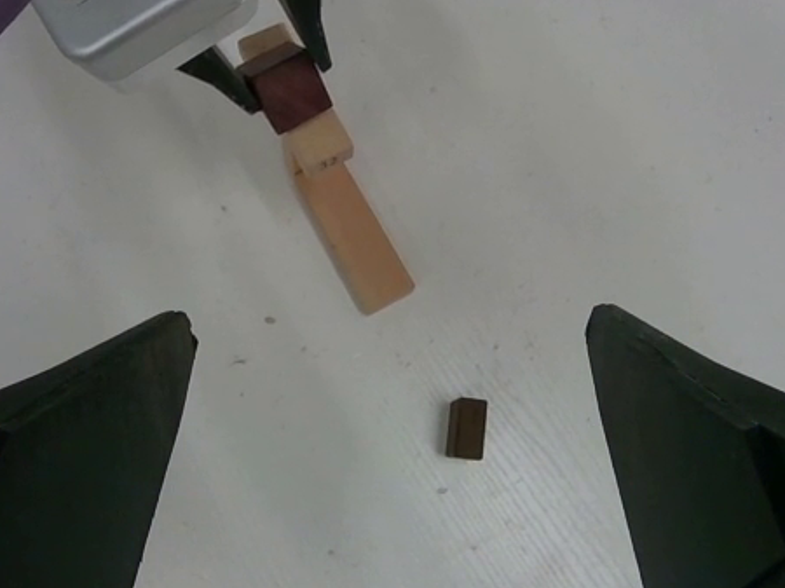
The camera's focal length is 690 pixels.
**To approach the dark reddish-brown block at (283, 77) from the side away from the small dark block at (466, 412), do I come in from the right or left, in the camera view?
Options: right | left**
left

**Scanning the image column by column from right to left, which do you reach first, the dark reddish-brown block at (283, 77) or the small dark block at (466, 412)?
Options: the dark reddish-brown block | the small dark block**
the small dark block

